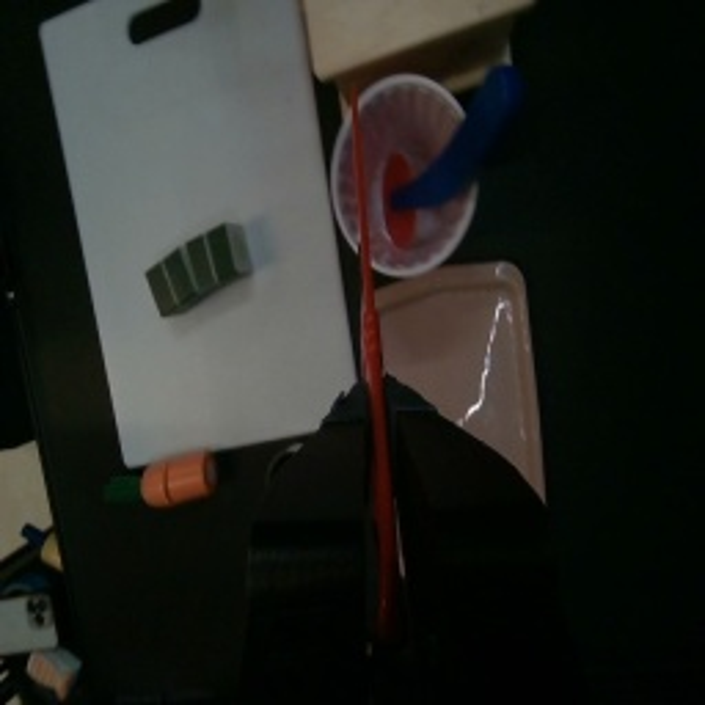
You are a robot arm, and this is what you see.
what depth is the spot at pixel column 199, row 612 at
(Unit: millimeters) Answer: 449 mm
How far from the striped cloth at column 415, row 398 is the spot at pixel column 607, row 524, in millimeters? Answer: can't see any striped cloth
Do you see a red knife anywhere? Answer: yes
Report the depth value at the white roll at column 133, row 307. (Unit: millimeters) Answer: no white roll in this image
